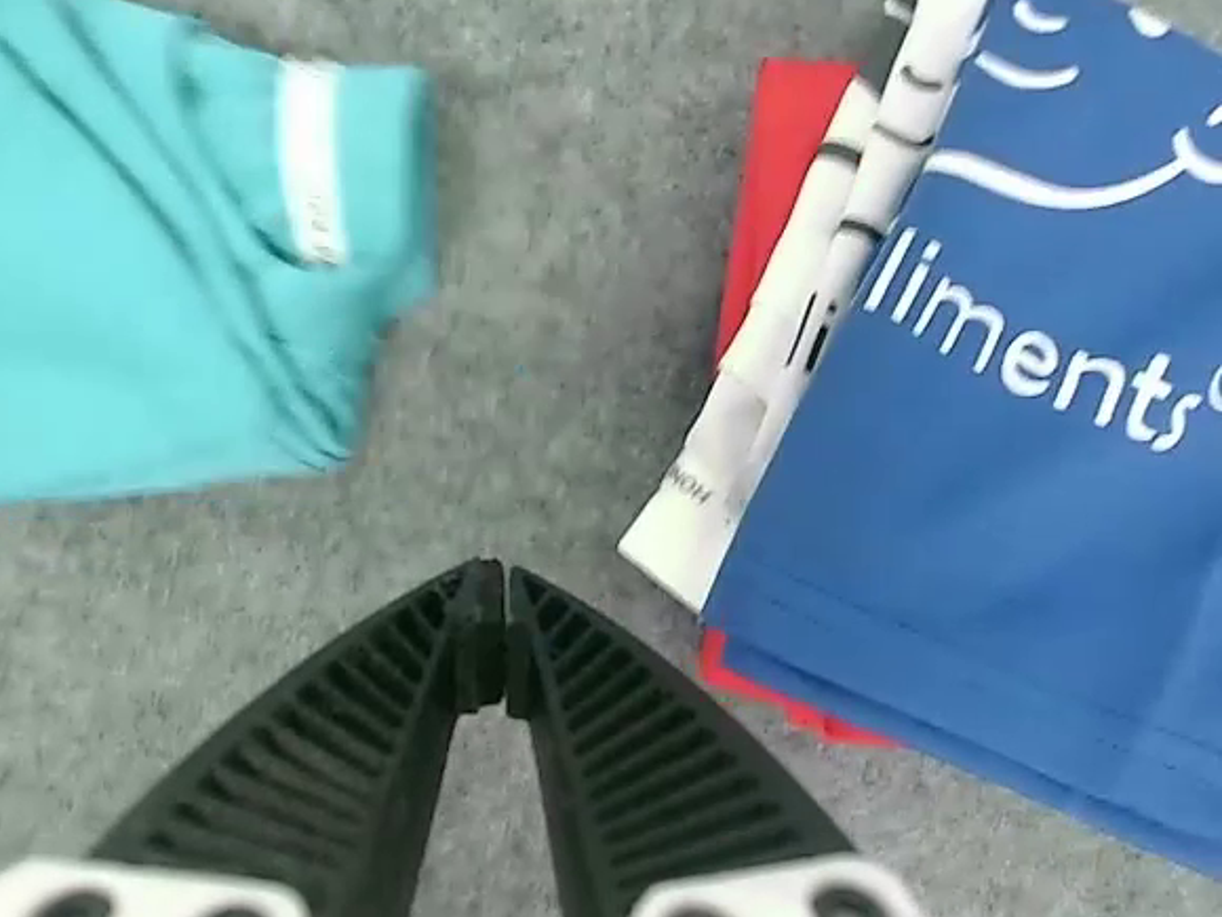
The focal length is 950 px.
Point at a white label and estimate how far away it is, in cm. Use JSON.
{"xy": [312, 161], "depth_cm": 21.2}
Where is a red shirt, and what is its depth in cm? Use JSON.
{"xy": [770, 203], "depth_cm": 23.5}
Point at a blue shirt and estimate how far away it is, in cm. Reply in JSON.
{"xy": [1012, 348], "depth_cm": 20.7}
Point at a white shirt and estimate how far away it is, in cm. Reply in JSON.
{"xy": [780, 393], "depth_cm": 22.3}
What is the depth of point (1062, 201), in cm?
20.8
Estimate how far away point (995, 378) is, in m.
0.206
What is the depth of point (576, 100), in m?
0.249
